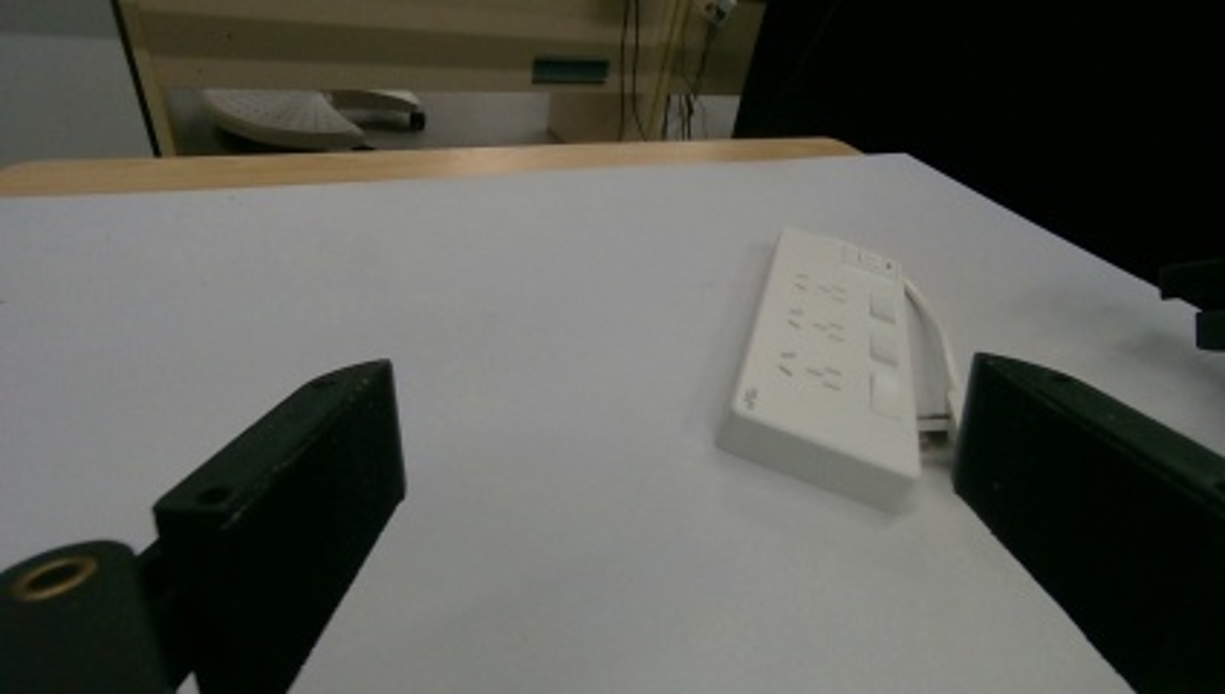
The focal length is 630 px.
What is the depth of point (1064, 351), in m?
0.425
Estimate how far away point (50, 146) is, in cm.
116.8
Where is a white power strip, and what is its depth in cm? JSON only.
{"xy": [819, 423], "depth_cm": 28.0}
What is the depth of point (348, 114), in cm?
197.2
